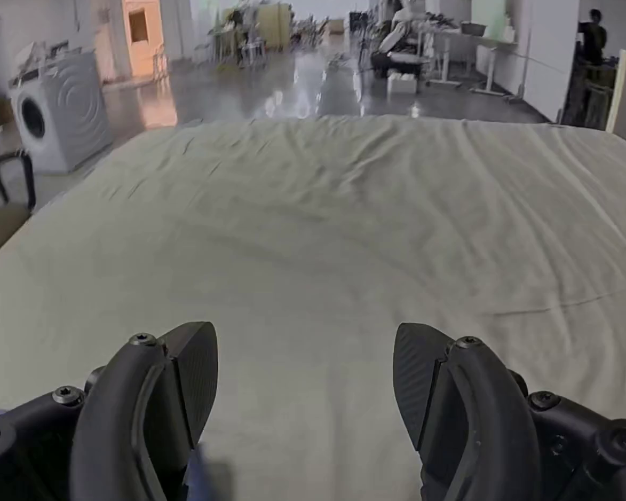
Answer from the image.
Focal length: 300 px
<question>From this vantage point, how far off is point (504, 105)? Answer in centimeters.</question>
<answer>278.4 cm.</answer>
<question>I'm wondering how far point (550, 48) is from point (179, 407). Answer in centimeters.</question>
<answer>359.4 cm.</answer>
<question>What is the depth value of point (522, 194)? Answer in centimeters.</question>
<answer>54.7 cm.</answer>
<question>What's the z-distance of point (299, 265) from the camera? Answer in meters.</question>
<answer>0.435 m.</answer>
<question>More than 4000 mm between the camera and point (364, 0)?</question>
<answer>Yes.</answer>
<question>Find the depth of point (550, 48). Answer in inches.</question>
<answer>75.5 in.</answer>
